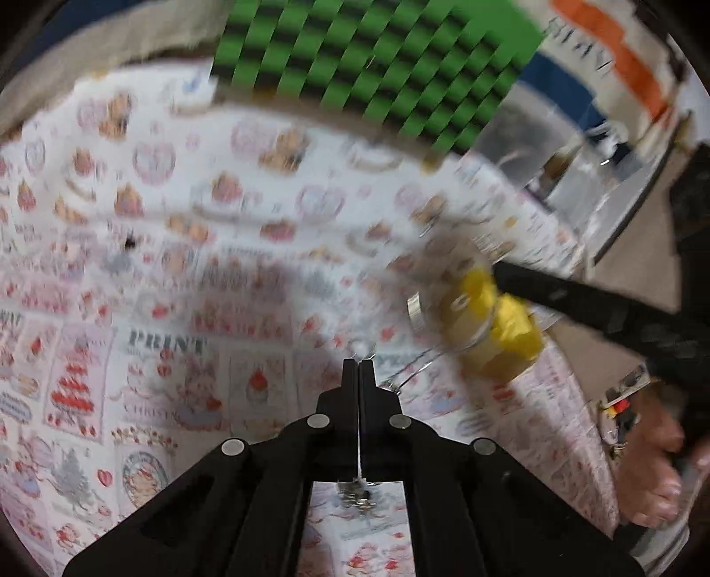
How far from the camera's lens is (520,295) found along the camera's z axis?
0.381ft

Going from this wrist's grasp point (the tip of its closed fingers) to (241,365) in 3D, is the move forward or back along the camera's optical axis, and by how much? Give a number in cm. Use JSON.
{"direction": "forward", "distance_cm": 2.2}

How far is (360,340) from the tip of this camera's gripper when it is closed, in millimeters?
78

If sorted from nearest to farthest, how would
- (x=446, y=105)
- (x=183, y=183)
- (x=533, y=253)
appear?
(x=446, y=105) → (x=183, y=183) → (x=533, y=253)

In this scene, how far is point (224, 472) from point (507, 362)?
0.242m

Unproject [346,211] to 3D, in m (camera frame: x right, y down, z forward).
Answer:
(-0.006, -0.067, 0.208)

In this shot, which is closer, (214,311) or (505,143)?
(214,311)

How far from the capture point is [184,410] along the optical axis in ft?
0.387

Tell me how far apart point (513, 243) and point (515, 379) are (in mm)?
157

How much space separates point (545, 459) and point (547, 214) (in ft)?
0.928

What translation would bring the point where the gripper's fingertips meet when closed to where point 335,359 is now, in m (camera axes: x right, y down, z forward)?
(-0.012, 0.009, 0.056)

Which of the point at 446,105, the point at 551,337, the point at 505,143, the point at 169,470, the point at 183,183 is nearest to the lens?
the point at 169,470

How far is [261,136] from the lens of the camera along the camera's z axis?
146mm

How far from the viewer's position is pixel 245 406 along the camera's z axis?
137mm

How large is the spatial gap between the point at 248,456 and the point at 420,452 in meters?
0.047

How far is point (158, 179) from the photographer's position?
14.4cm

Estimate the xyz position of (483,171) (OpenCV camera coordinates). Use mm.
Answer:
(116, -111, 205)

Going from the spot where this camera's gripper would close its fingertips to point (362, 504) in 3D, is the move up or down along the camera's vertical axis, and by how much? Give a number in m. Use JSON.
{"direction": "down", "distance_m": 0.085}

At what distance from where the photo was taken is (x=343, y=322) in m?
0.213

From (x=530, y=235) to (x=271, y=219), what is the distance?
11.11 inches

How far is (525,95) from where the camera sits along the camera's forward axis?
0.173 meters

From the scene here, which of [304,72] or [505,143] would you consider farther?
[505,143]

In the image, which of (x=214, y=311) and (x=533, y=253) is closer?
(x=214, y=311)

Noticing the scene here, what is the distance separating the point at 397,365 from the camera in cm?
20.5

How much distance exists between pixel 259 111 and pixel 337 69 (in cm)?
5.6

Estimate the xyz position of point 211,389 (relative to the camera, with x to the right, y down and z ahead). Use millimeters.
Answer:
(-80, 52, 133)

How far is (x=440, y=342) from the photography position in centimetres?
24.3
